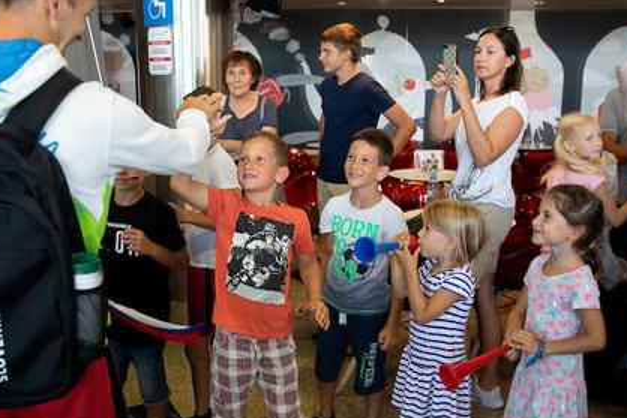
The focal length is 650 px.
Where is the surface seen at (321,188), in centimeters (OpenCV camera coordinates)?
(5, -13, 402)

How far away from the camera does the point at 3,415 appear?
1.36 m

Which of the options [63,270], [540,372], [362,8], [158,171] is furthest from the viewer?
[362,8]

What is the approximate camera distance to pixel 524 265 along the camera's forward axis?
14.7ft

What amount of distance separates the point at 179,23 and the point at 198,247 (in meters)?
1.95

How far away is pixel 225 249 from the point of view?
2365 mm

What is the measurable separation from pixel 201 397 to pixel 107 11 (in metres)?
9.39

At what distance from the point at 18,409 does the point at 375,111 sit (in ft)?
9.17

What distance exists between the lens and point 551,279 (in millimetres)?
2303

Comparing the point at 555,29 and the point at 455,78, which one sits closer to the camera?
the point at 455,78

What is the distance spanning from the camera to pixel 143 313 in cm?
253

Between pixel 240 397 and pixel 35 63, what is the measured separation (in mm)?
1500

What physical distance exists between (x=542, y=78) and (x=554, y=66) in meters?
0.26

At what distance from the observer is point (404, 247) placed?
2446 mm

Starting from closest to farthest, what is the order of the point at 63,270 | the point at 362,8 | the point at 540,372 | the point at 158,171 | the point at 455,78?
the point at 63,270, the point at 158,171, the point at 540,372, the point at 455,78, the point at 362,8

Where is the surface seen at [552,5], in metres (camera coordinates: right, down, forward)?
(3.62, -3.10, 10.25)

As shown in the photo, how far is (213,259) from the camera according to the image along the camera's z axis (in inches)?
112

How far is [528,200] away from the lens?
5031 millimetres

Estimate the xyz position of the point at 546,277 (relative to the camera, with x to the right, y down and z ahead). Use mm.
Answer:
(806, 240, 2328)

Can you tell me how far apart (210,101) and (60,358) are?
87cm

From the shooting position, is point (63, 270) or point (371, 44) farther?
point (371, 44)

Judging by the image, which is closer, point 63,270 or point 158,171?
point 63,270

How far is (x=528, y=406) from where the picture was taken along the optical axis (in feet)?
7.46
